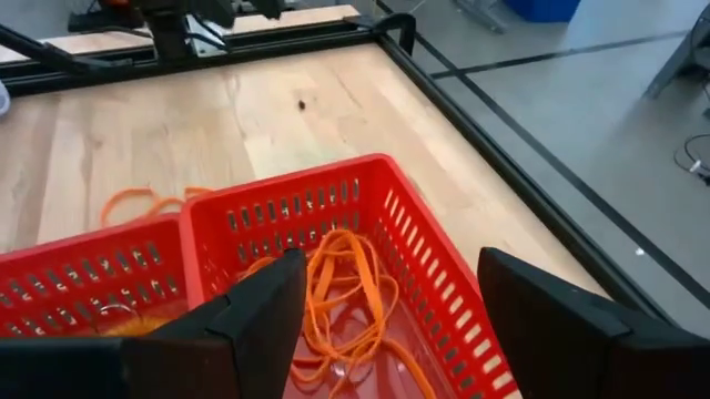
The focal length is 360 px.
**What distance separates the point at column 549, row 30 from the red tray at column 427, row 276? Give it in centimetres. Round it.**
Estimated: 336 cm.

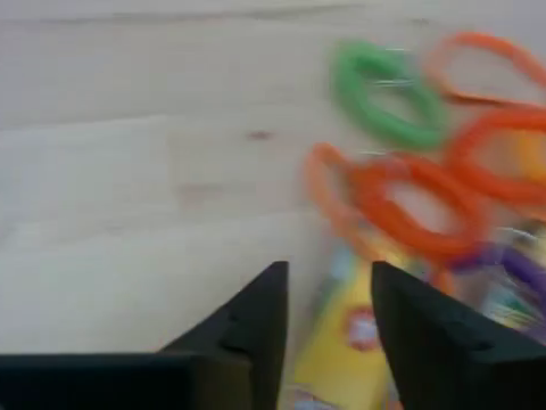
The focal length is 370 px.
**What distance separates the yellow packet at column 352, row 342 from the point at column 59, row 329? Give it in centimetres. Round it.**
Estimated: 10 cm.

